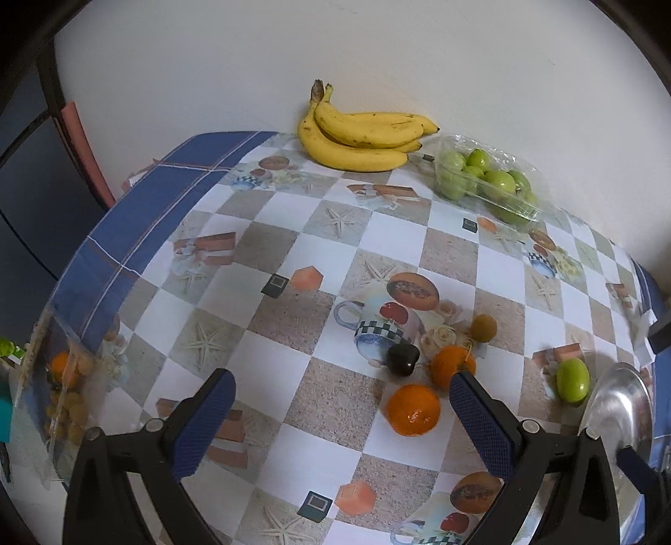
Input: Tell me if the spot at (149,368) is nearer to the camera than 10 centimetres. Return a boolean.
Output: False
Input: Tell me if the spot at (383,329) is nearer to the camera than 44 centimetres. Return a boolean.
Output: True
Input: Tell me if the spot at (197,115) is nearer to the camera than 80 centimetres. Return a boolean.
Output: True
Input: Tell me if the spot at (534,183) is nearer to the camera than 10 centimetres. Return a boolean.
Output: False
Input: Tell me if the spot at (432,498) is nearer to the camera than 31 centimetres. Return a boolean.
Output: True
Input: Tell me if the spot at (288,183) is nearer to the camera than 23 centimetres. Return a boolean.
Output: False
